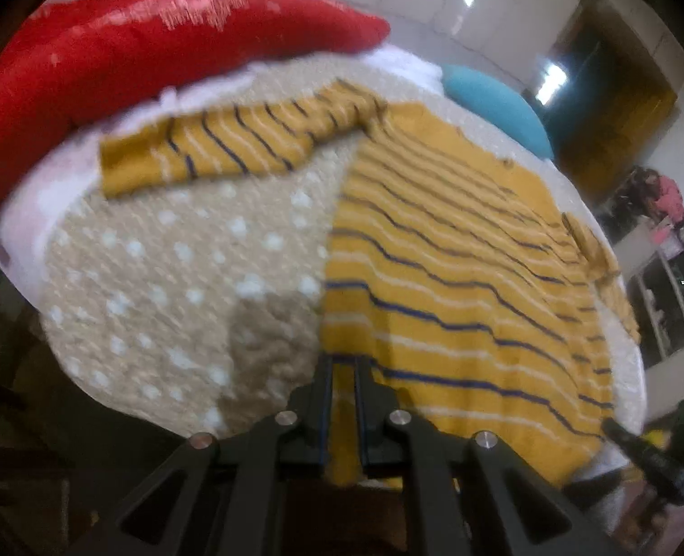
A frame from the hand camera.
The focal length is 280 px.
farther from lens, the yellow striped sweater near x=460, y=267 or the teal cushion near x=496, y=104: the teal cushion
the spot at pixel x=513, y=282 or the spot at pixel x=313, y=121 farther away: the spot at pixel x=313, y=121
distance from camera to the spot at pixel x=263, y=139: 239 mm
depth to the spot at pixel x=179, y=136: 207 mm
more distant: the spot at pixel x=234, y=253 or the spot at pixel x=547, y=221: the spot at pixel x=547, y=221
